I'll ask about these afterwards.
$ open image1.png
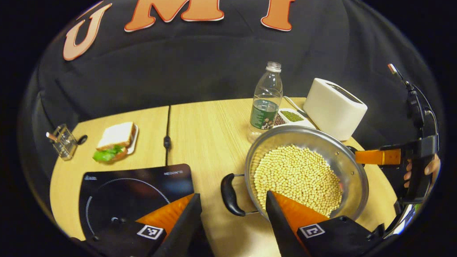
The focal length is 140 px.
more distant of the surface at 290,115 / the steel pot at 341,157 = The surface at 290,115.
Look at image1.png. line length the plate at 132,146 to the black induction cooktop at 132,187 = 6.4 inches.
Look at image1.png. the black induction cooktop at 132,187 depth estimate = 7.6 inches.
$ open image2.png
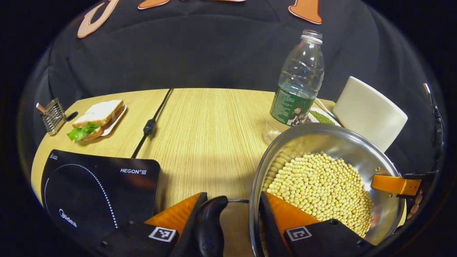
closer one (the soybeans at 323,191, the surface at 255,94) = The soybeans at 323,191.
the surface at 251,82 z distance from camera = 18.9 inches.
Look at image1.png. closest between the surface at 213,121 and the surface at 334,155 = The surface at 334,155.
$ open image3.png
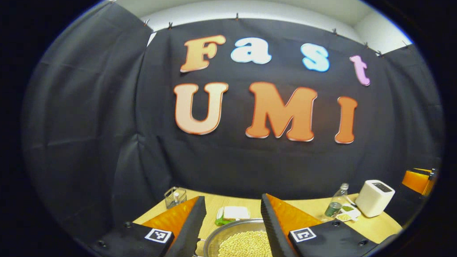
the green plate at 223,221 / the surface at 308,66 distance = 39.3 inches.
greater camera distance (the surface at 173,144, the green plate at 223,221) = The surface at 173,144.
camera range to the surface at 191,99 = 31.0 inches.
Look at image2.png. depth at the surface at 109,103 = 10.1 inches.
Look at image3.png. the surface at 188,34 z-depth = 31.4 inches.
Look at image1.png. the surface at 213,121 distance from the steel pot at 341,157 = 15.2 inches.
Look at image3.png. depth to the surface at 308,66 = 25.6 inches.
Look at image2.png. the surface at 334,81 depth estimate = 16.8 inches.
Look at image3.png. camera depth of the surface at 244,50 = 28.9 inches.
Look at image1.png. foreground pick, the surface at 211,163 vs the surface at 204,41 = The surface at 211,163.
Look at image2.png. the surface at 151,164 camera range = 5.6 inches.
